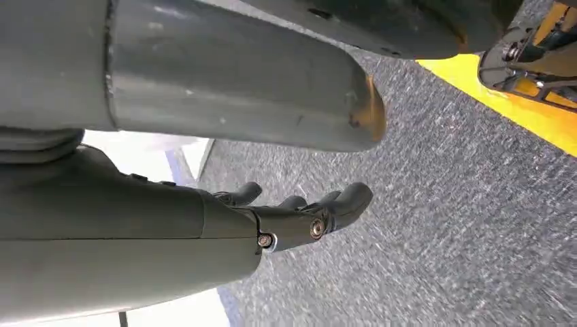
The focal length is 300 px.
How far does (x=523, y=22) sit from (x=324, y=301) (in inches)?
23.78

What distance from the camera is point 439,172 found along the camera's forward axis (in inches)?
18.20

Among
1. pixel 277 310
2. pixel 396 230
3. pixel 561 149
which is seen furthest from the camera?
pixel 277 310

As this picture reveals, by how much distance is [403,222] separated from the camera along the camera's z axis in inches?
20.05

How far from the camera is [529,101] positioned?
37.4 centimetres

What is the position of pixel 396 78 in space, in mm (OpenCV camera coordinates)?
(189, -154, 517)

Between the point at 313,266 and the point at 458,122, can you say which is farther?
the point at 313,266

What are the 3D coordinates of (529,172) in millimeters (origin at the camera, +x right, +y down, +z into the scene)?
(309, 9, 374)

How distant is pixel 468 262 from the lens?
0.431 metres

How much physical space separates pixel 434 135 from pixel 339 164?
20.2cm

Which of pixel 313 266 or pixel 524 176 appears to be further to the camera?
pixel 313 266

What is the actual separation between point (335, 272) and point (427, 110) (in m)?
0.373

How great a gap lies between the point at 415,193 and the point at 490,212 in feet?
0.366

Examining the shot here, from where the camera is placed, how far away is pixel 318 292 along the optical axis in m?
0.667

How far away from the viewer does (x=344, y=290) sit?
2.000 ft

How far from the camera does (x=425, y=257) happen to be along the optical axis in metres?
0.480

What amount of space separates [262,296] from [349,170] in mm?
476

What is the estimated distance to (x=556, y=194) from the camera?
0.355 metres

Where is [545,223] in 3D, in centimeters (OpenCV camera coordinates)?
(32.0, 7.2, 36.3)

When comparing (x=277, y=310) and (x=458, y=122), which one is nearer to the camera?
(x=458, y=122)

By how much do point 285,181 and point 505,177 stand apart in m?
0.474

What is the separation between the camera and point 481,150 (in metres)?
0.417

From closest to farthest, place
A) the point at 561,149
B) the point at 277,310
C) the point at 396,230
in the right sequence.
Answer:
1. the point at 561,149
2. the point at 396,230
3. the point at 277,310
